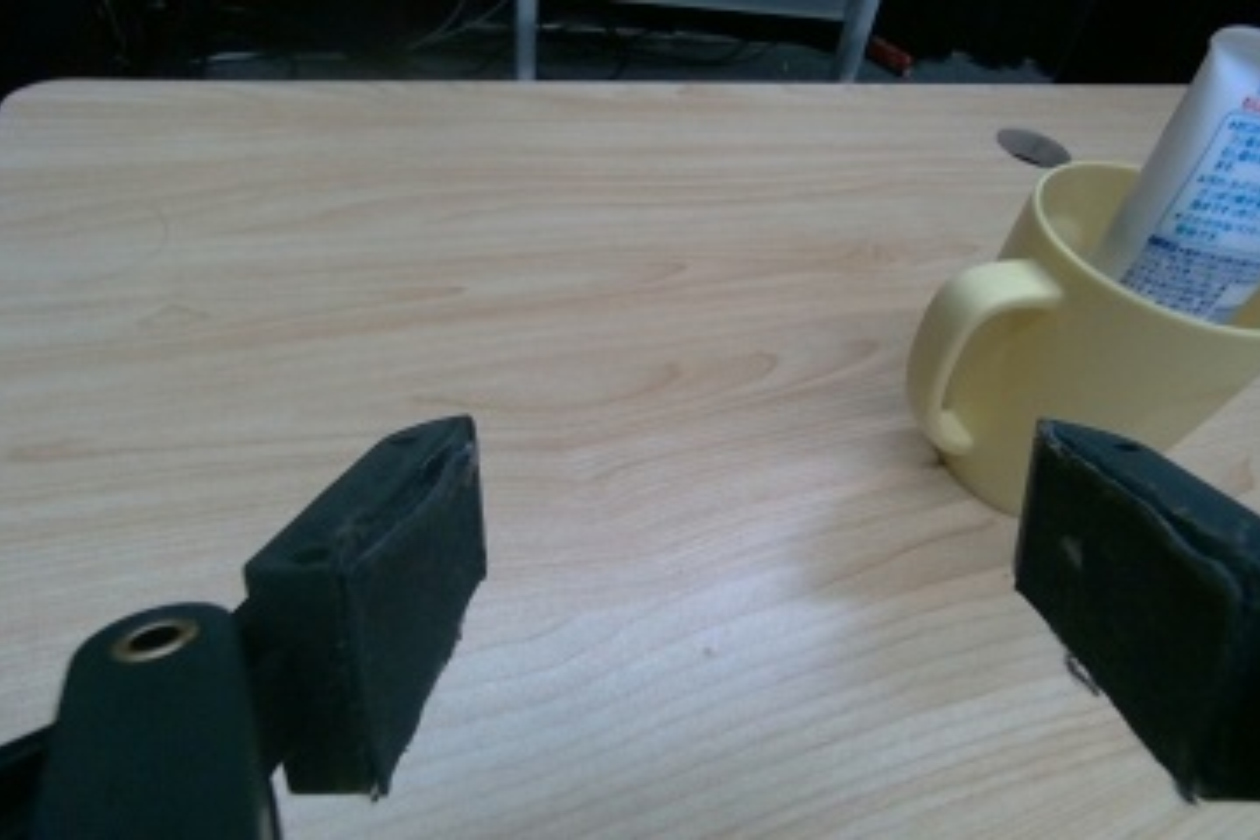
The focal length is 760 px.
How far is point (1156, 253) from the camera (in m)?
0.207
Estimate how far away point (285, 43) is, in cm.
155.9
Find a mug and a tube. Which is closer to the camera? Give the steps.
Mug: at (1086, 358), depth ≈ 21.9 cm
Tube: at (1244, 166), depth ≈ 19.2 cm
Depths: 19.2 < 21.9
Answer: tube
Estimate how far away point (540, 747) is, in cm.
20.0
